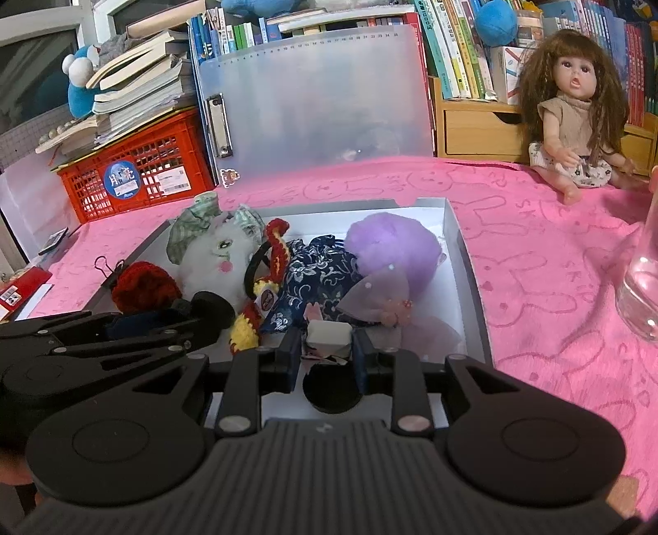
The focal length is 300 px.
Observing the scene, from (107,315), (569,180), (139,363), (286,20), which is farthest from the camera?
(286,20)

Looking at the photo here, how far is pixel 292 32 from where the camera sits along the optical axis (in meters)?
0.371

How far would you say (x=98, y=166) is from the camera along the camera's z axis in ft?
1.506

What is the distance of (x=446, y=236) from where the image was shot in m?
0.246

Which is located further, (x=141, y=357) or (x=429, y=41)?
(x=429, y=41)

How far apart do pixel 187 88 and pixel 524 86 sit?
505 mm

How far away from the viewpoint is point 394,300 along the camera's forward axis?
0.173 metres

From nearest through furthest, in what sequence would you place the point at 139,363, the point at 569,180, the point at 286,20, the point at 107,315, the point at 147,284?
the point at 139,363
the point at 107,315
the point at 147,284
the point at 569,180
the point at 286,20

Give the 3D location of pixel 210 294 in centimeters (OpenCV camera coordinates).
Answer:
(-7.6, 2.2, 19.3)

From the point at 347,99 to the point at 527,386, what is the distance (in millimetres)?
425

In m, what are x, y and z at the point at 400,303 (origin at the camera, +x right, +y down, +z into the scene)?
(0.043, 0.023, 0.169)

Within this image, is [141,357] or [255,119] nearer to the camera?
[141,357]

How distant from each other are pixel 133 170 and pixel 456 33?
23.94 inches

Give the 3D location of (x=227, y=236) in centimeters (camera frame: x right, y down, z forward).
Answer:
(-7.8, -2.0, 23.7)

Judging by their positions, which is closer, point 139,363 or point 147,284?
point 139,363

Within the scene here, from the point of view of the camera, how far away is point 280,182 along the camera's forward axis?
43.7 cm

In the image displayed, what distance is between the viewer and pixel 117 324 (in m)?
0.161

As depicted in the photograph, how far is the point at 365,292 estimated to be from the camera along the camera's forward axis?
0.182 meters

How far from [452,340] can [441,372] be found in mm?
90

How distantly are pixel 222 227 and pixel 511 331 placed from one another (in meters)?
0.237

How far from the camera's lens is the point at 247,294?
0.683 feet

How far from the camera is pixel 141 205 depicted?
50.2 cm

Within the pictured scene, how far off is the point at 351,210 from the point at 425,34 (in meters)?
0.349
